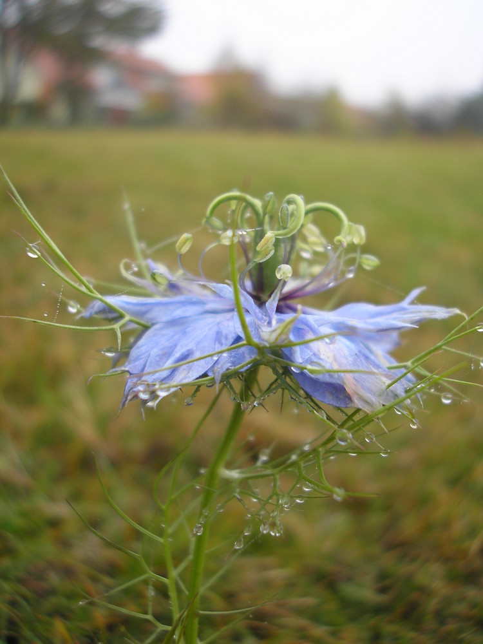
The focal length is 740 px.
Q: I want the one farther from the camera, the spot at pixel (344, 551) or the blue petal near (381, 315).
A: The spot at pixel (344, 551)
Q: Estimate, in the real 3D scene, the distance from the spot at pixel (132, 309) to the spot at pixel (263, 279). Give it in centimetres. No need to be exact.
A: Around 2 centimeters
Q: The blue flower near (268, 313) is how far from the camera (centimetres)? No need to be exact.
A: Around 8 centimeters
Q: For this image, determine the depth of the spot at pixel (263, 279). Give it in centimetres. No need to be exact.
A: Around 9 centimeters
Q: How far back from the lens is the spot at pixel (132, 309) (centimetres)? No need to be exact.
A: Around 9 centimeters
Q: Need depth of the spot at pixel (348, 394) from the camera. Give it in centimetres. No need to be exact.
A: Around 8 centimeters
